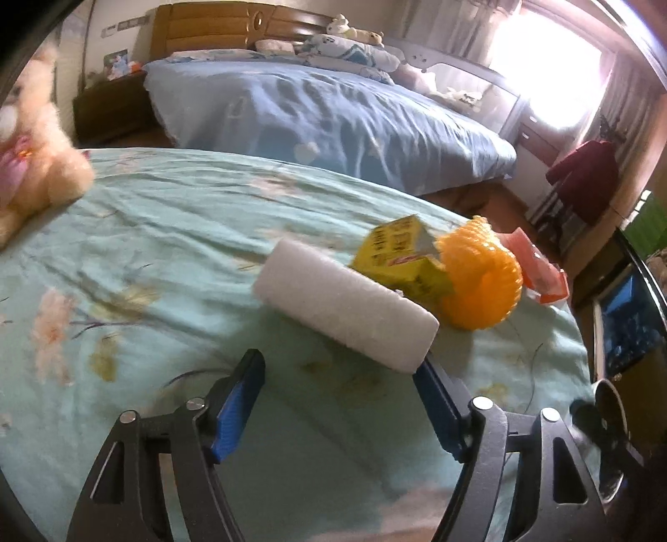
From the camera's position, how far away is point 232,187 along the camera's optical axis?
205mm

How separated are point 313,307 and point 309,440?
6.4 centimetres

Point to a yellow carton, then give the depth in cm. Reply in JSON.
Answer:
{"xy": [402, 256], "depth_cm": 12.9}

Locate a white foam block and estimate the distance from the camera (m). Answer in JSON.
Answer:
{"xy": [346, 310], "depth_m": 0.098}

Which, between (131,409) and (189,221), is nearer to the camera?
(131,409)

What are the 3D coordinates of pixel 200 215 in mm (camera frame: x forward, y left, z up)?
(176, 106, 56)

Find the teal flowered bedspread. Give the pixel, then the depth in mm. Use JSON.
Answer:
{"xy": [167, 250], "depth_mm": 149}

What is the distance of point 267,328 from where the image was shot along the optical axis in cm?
13.7

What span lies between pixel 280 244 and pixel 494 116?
6.356ft

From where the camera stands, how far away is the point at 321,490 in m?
0.092

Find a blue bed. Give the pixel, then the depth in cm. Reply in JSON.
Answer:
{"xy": [325, 116], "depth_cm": 32.0}

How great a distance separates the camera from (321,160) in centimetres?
33.0

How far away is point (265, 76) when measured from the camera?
31.0cm

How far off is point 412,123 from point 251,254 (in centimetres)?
48.6

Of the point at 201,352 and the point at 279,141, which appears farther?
the point at 279,141

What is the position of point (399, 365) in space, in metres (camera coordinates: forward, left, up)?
(0.097, -0.025, -0.031)

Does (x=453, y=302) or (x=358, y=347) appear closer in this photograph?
(x=358, y=347)

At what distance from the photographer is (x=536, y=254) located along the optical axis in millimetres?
203

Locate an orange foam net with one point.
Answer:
(484,283)

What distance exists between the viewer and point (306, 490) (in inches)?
3.56

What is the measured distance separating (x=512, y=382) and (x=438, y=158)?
1.882 feet

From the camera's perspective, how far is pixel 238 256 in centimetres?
16.1

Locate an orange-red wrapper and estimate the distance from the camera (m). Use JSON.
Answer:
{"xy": [538, 271], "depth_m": 0.203}
